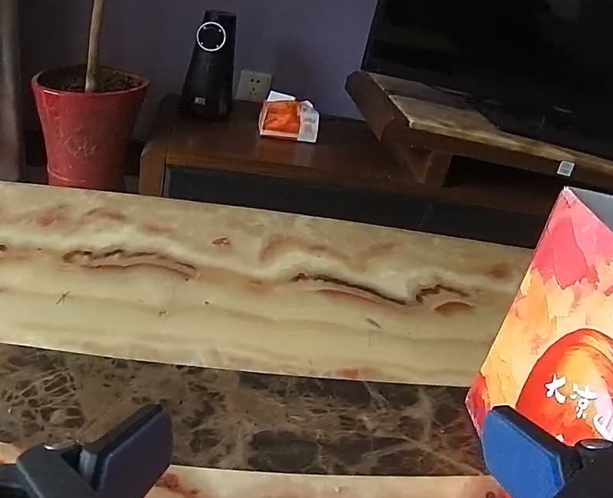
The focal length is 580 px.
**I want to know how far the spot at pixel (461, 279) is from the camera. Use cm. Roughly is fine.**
66 centimeters

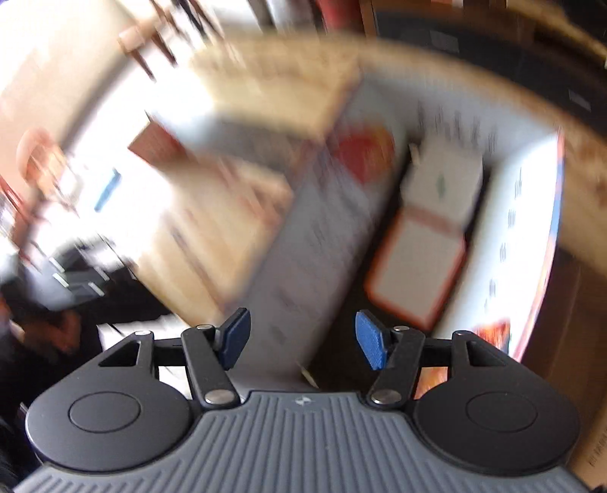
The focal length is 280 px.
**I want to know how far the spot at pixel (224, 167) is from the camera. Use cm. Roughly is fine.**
50 centimeters

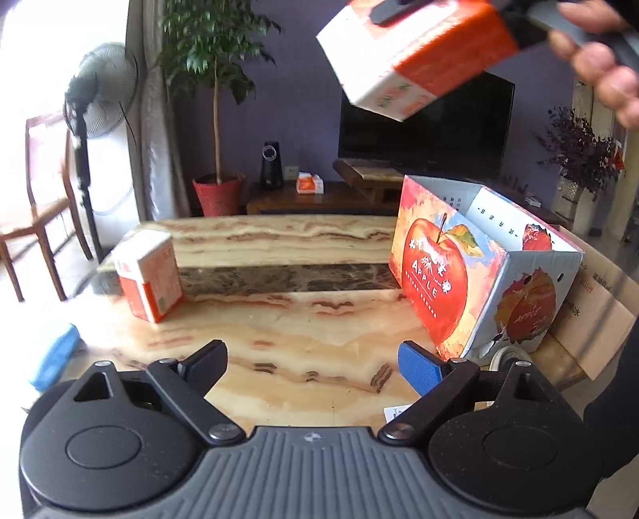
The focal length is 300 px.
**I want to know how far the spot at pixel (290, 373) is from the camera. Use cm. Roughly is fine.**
40 centimeters

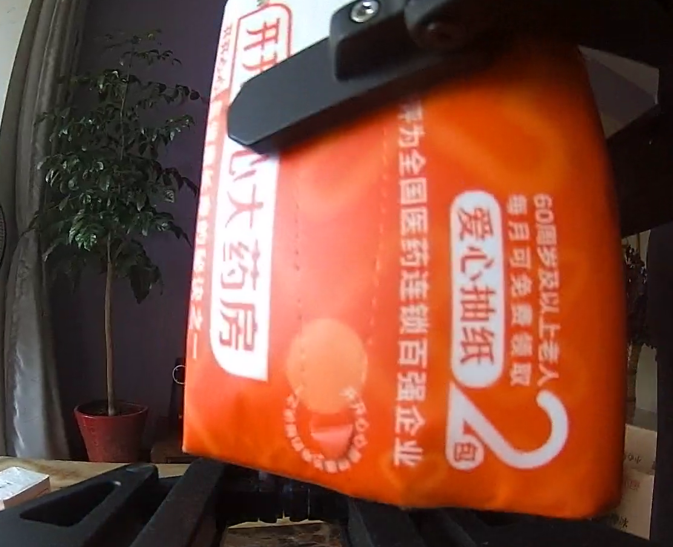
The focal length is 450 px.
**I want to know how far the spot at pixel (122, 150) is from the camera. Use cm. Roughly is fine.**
140 centimeters

